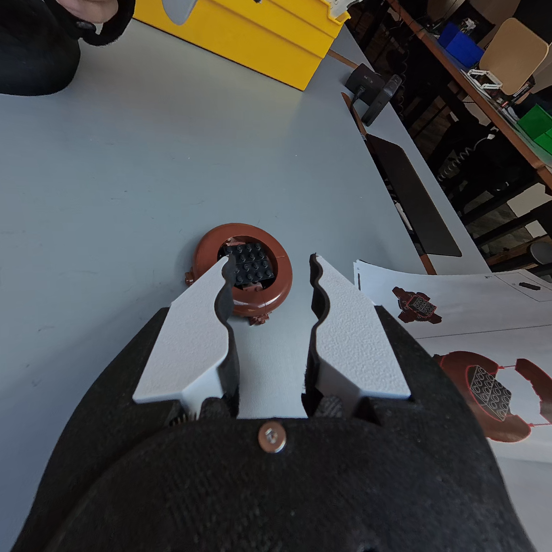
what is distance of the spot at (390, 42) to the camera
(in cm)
Looks like 258.7 centimetres.
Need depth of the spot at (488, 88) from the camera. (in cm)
136.9 centimetres or so.
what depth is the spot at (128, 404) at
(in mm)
About 60 millimetres from the camera.
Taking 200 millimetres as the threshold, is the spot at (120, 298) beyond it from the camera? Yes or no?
No
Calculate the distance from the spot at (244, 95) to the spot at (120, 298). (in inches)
roughly 12.2 inches
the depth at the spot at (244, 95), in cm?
31.2 centimetres from the camera.
